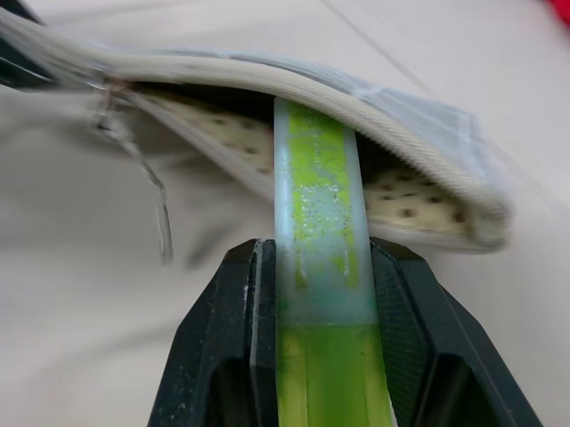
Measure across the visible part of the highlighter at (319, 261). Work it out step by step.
True size ≈ 2.4 cm
Endpoints: (276, 262), (371, 261)
Apparent size = √((371 − 276)² + (262 − 261)²) = 95 px
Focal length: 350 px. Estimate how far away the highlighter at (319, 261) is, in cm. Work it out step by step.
Depth = focal length × true size ÷ apparent size = 350 × 2.4 ÷ 95 = 8.8 cm
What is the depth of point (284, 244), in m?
0.09
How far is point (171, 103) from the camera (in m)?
0.10
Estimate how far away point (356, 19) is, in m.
0.29
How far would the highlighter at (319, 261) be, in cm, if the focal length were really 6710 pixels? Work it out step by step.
Depth = focal length × true size ÷ apparent size = 6710 × 2.4 ÷ 95 = 169.5 cm
